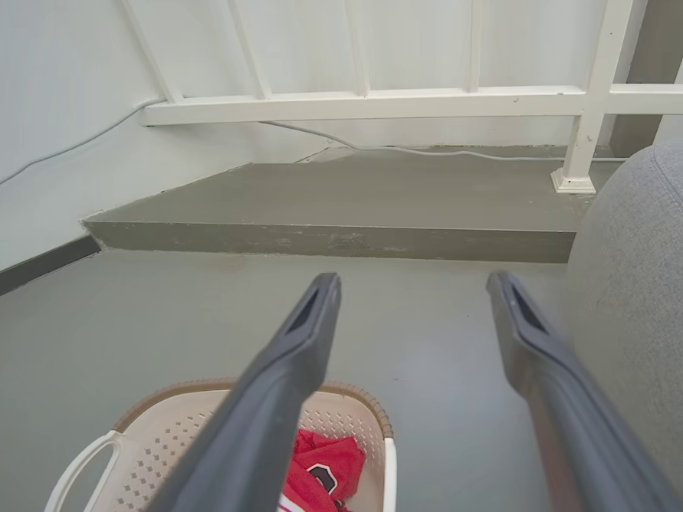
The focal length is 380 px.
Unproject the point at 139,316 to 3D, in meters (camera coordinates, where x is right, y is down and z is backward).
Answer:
(-0.352, 0.106, -0.719)

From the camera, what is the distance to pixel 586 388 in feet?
0.20

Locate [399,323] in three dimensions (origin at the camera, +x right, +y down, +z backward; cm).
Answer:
(9.4, 10.7, -59.0)

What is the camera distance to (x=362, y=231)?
0.69 m

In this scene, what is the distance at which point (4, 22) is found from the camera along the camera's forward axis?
2.101 feet

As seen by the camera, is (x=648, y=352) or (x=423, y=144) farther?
(x=423, y=144)

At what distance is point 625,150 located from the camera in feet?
2.40

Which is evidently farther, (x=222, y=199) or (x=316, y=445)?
(x=222, y=199)

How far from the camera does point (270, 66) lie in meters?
0.86

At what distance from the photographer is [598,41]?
1.645ft

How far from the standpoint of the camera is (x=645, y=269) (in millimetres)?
247

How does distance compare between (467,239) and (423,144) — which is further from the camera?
(423,144)

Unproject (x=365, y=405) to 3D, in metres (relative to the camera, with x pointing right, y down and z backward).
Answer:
(0.024, 0.145, -0.365)

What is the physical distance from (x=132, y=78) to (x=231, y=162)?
25.3cm

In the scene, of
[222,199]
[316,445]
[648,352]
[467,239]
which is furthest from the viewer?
[222,199]

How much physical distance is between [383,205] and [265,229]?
230 mm

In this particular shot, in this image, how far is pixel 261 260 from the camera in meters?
0.77

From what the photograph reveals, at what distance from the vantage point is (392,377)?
1.715 feet

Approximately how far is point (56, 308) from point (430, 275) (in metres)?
0.70

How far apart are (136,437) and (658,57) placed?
103.6 cm

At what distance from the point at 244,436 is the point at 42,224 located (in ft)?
3.16

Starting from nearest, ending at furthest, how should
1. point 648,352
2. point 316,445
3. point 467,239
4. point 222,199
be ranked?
point 648,352, point 316,445, point 467,239, point 222,199

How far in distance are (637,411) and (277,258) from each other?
63.8cm
